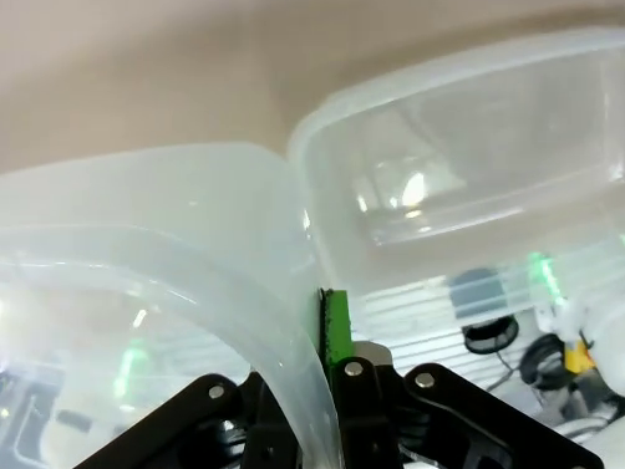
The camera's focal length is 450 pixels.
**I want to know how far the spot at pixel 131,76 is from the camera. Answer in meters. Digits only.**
0.344

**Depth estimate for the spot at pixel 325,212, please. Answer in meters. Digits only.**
0.418

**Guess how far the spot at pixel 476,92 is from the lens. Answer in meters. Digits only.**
0.349

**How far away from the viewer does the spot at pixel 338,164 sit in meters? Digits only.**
0.390

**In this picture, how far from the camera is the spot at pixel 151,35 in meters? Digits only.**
0.324

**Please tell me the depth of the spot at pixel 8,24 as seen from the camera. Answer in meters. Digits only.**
0.309

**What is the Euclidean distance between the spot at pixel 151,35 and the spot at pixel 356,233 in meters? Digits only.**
0.257

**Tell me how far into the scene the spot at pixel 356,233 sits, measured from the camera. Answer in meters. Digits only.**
0.432

